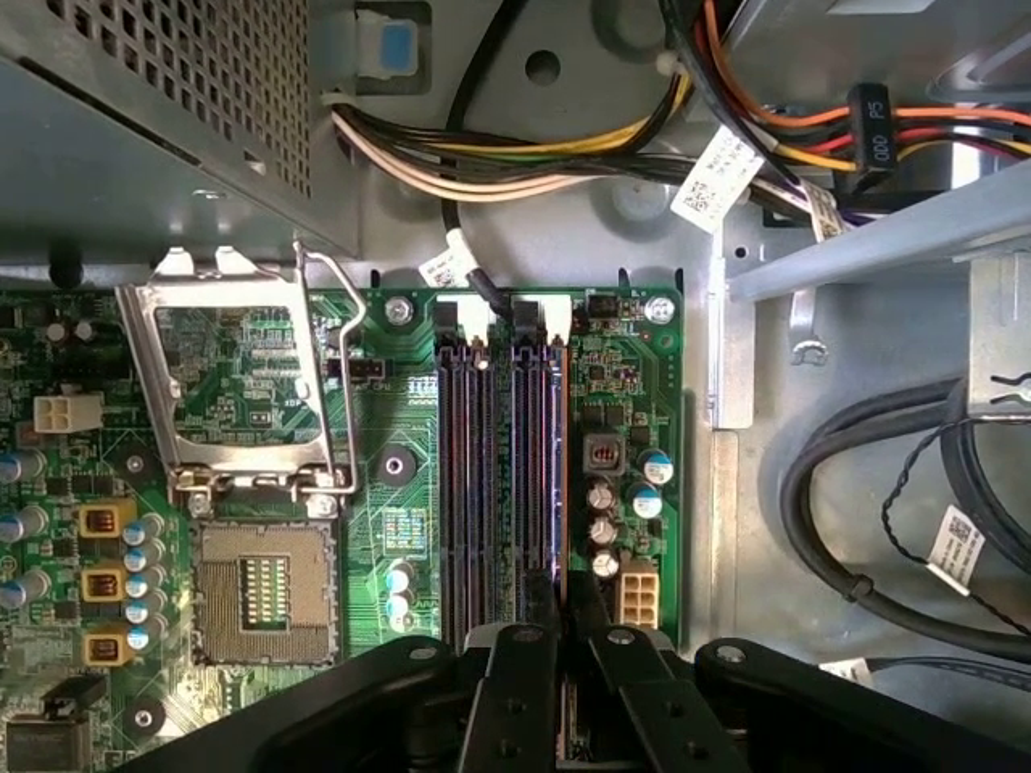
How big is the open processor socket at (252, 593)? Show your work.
Physical span ≈ 4.1 cm
Endpoints: (194, 593), (335, 593)
Span in pixels = 335 − 194 = 141 px
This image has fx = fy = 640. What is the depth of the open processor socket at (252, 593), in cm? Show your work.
Distance from the camera = focal length × physical span / span in pixels = 640 × 4.1 / 141 = 18.6 cm
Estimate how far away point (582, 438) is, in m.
0.176
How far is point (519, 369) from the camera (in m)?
0.168
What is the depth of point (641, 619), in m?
0.173
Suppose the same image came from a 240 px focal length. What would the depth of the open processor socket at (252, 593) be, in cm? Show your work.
Distance from the camera = focal length × physical span / span in pixels = 240 × 4.1 / 141 = 7.0 cm
